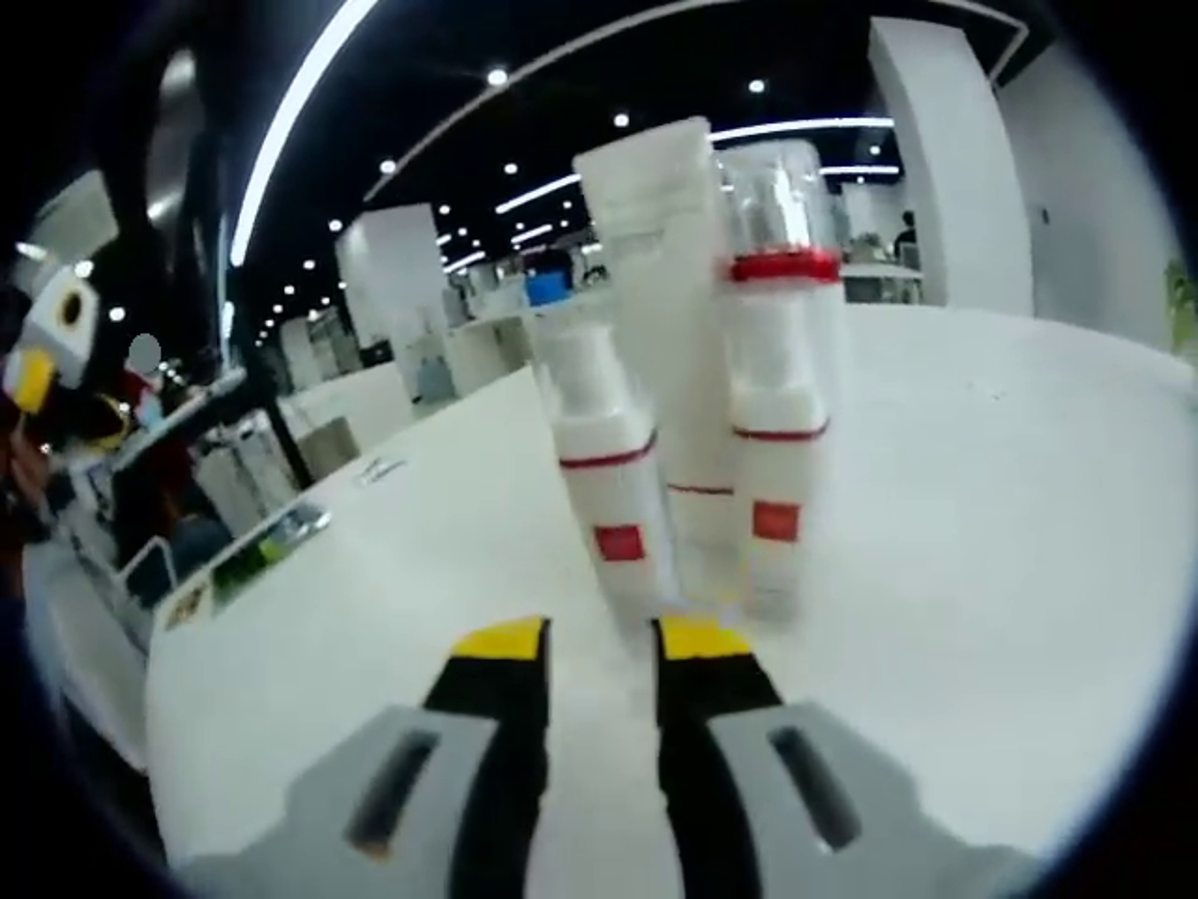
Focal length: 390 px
width of the shorter white bottle at column 605, row 435? Reply in plain English. It measures about 2.7 centimeters.
how far away is the shorter white bottle at column 605, row 435 from the camera in this shot
Reply in plain English. Close to 10.6 centimeters.
